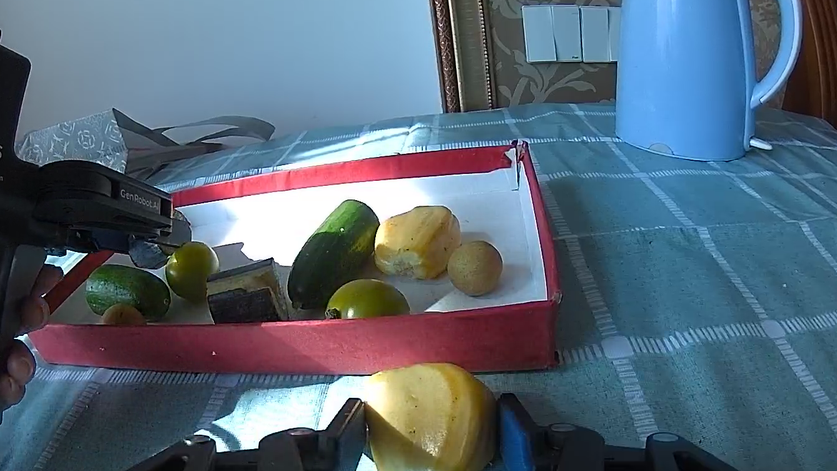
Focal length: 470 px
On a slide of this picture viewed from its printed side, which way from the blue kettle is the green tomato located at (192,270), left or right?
left
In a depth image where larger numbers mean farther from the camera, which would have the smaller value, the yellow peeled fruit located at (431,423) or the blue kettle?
the yellow peeled fruit
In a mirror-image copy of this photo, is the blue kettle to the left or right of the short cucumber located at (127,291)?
left
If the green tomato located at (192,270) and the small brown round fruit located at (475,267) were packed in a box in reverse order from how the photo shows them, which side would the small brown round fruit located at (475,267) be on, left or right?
left
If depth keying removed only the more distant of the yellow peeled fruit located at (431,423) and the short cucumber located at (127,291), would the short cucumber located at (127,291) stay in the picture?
no
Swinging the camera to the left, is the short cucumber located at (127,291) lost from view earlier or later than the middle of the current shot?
later
